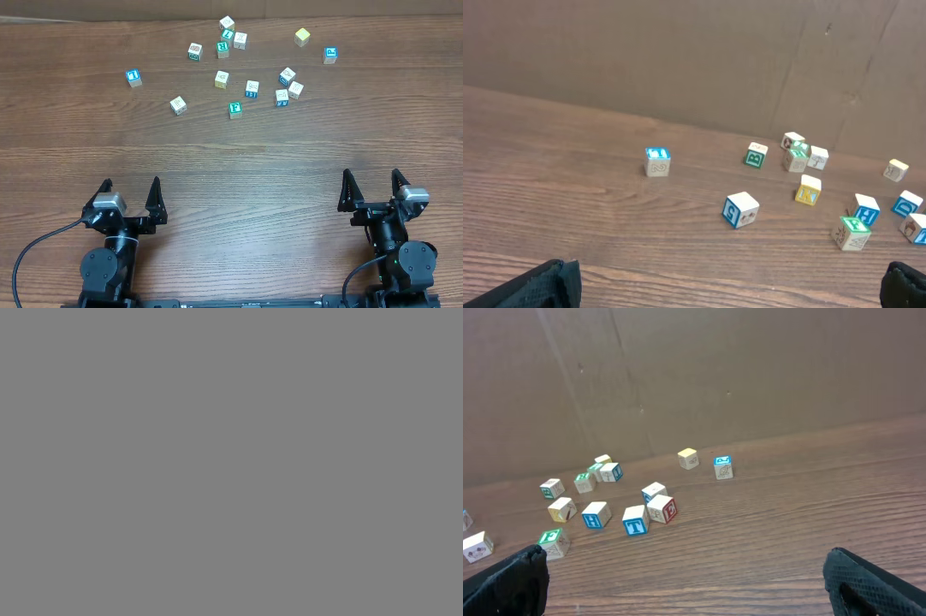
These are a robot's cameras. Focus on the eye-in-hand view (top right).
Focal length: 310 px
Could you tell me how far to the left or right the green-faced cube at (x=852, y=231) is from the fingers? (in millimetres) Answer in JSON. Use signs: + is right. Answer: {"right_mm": 160}
